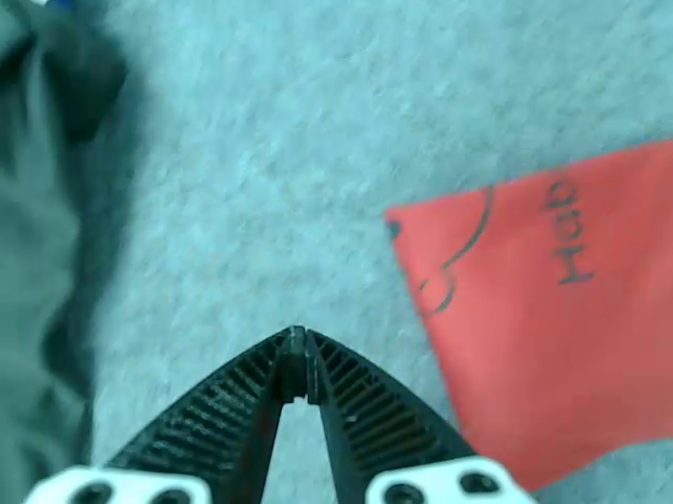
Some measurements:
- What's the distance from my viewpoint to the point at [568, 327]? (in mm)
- 223mm
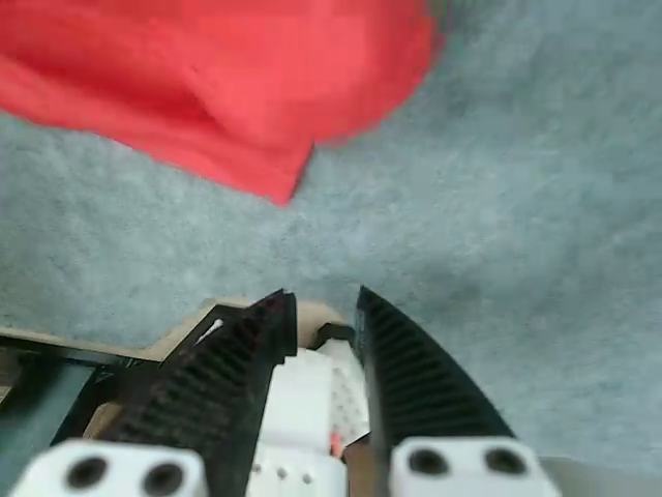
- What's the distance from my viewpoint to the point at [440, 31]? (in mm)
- 147mm
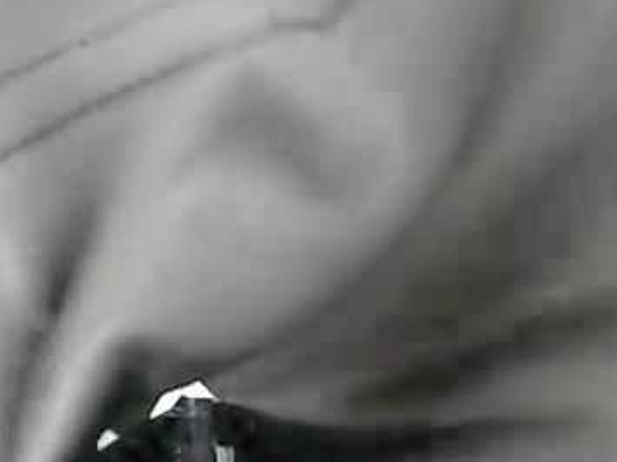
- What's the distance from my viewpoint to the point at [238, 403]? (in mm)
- 120mm
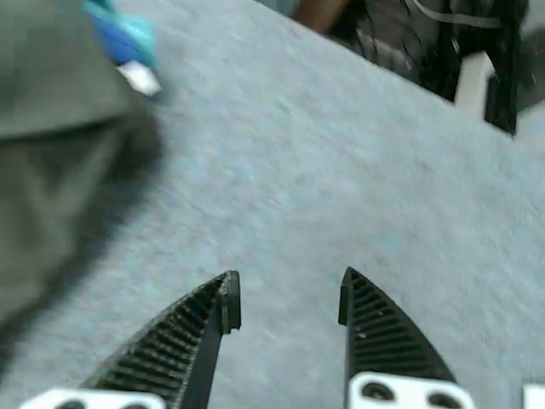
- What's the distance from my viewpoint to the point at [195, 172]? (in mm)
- 268mm
